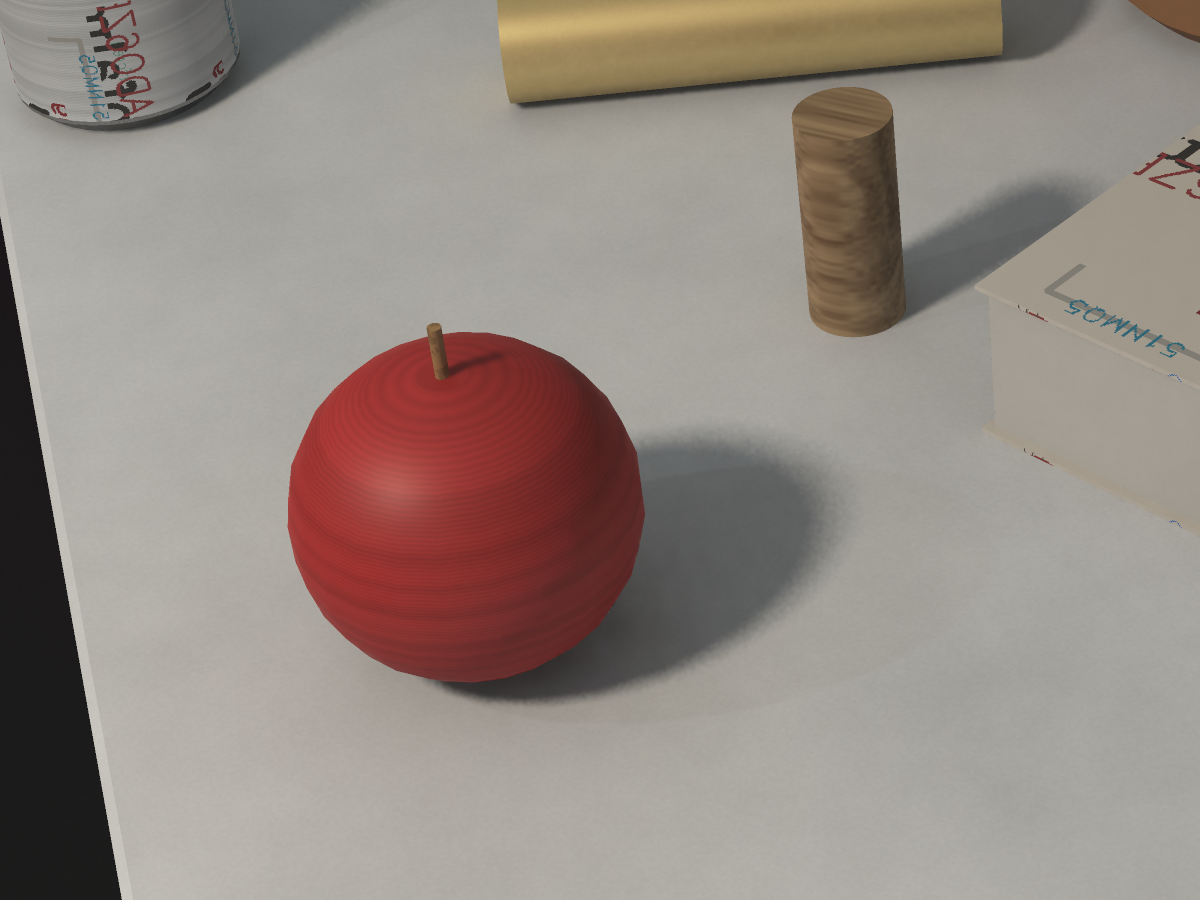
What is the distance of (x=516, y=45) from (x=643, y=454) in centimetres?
12.9

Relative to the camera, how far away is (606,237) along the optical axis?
66.8 centimetres

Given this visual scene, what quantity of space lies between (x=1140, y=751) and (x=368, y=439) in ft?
0.457

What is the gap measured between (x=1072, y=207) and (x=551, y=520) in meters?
0.179

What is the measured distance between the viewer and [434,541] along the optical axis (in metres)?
0.525

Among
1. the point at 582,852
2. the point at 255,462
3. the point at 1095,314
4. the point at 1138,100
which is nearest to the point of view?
the point at 582,852

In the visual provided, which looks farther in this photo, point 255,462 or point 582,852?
point 255,462

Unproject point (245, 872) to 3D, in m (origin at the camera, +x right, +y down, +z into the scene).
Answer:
(-0.059, 0.071, 0.530)

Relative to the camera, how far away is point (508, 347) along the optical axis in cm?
54.6

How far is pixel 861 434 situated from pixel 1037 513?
4.2 centimetres

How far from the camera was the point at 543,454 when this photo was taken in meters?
0.529

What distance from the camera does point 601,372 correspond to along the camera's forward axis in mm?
631

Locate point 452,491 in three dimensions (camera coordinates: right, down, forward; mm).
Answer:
(-24, 7, 524)

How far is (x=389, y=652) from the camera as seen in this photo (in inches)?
21.29

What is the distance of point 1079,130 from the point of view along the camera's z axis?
2.231ft

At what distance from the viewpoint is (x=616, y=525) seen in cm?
53.8
